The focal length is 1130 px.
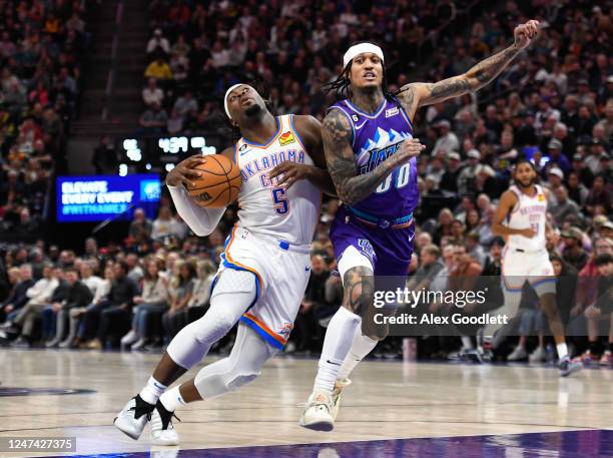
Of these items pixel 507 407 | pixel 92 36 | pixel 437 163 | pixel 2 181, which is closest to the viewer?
pixel 507 407

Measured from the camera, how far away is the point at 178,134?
70.9 ft

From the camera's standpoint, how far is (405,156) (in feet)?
19.4

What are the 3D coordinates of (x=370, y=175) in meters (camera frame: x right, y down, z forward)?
(0.34, -0.28, 6.04)

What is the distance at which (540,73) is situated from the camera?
1845 cm

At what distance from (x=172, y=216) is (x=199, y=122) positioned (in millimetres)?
3437

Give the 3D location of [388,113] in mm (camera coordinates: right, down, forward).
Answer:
(460, -649, 6371)

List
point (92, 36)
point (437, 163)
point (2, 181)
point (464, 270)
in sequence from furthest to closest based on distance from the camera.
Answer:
point (92, 36) > point (2, 181) > point (437, 163) > point (464, 270)

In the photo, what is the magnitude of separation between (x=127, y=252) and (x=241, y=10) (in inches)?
336

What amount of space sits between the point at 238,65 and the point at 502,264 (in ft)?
45.1

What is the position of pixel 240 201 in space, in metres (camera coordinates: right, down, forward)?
(-0.36, -0.15, 6.18)

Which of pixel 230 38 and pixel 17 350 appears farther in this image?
pixel 230 38

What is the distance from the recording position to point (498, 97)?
18.7 meters

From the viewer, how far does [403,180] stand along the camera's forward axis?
20.7 ft

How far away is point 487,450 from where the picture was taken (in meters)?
5.47

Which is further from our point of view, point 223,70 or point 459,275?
point 223,70

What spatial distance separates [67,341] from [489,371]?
8793 mm

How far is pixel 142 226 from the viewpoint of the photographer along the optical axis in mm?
20391

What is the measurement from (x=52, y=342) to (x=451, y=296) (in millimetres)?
7877

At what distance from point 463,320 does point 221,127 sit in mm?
7379

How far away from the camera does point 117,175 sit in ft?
71.7

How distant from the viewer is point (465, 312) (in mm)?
13602

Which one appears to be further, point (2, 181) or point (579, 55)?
point (2, 181)
